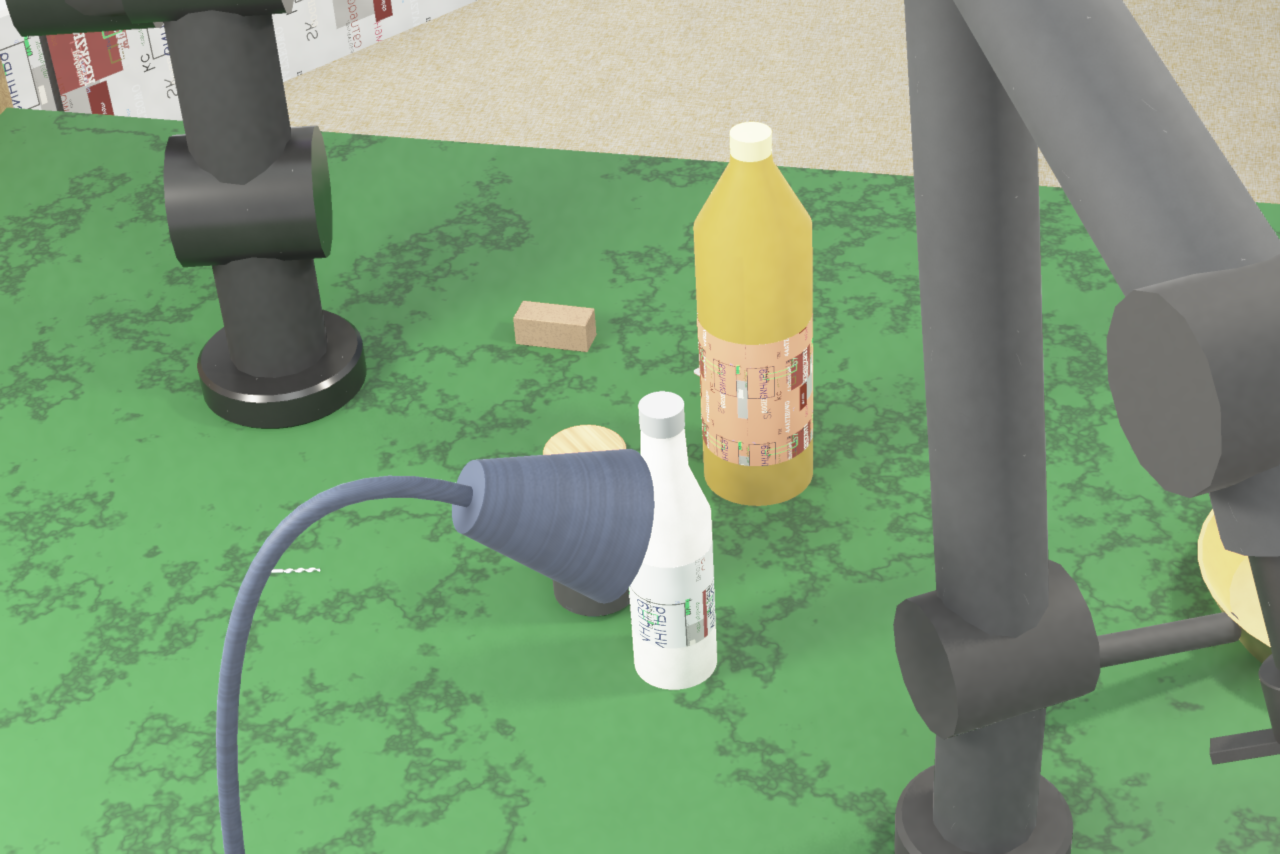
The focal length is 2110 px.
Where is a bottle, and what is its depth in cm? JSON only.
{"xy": [755, 328], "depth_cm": 157.3}
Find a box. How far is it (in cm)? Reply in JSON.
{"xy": [555, 326], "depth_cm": 185.0}
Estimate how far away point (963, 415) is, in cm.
116.4
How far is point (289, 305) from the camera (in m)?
1.756
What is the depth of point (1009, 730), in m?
1.266
